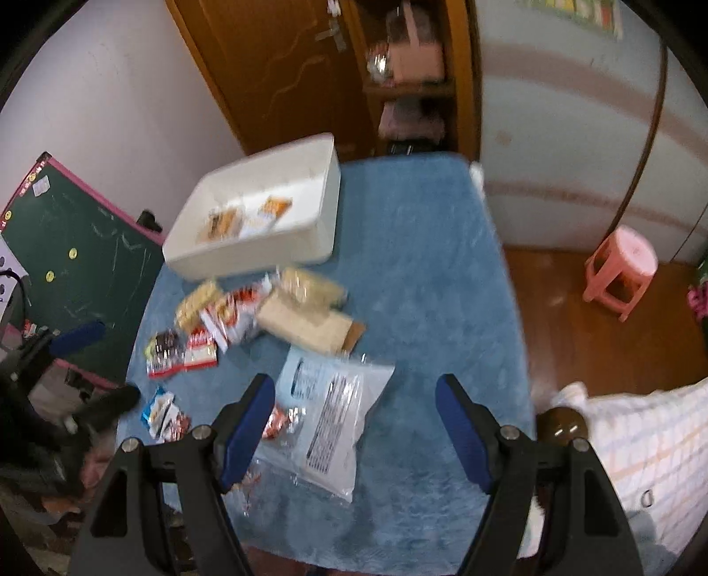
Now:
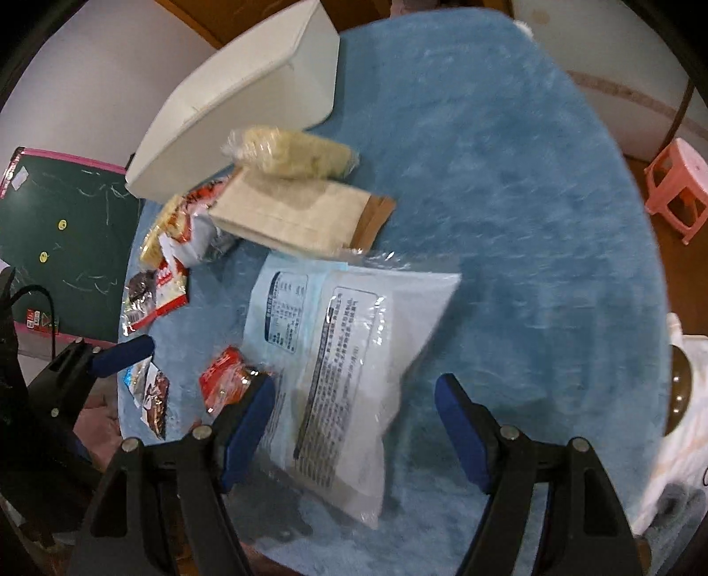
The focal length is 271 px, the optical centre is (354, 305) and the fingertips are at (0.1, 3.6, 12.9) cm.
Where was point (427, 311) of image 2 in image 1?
[378, 383]
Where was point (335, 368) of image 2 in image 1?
[334, 409]
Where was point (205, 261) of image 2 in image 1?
[242, 341]
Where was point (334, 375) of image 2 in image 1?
[333, 412]
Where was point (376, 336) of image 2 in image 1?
[355, 393]
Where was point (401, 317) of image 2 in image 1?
[366, 385]
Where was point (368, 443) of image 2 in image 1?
[349, 445]
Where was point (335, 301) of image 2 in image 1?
[336, 376]
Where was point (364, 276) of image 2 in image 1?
[349, 365]
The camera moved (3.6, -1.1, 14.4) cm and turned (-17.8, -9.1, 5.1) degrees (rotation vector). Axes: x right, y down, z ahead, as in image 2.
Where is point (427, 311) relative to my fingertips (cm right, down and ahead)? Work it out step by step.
In image 1: (378, 383)
Lens distortion: too large to triangulate
Depth ~ 11.1 cm
Right of the camera = (x - centre x) * depth / focal length = (427 - 354) * 11.1 / 271 = 3.0 cm
Down from the camera = (y - centre y) * depth / focal length = (311 - 305) * 11.1 / 271 = 0.2 cm
Offset = (right, down, depth) - fingertips = (3.0, 0.2, 11.1) - (0.1, 3.6, 12.9) = (2.9, -3.4, -1.8) cm
If I closed now, would that point be between the fingertips? no
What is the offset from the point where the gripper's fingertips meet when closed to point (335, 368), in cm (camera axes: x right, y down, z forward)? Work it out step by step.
In image 1: (334, 409)
Lens distortion: too large to triangulate
Depth ~ 12.3 cm
Right of the camera = (x - centre x) * depth / focal length = (335 - 354) * 12.3 / 271 = -0.9 cm
Down from the camera = (y - centre y) * depth / focal length = (368 - 305) * 12.3 / 271 = 2.9 cm
Offset = (right, down, depth) - fingertips = (-0.9, 2.9, 12.3) - (0.1, 3.6, 12.9) = (-1.0, -0.7, -0.6) cm
If I closed now, would that point be between the fingertips? yes
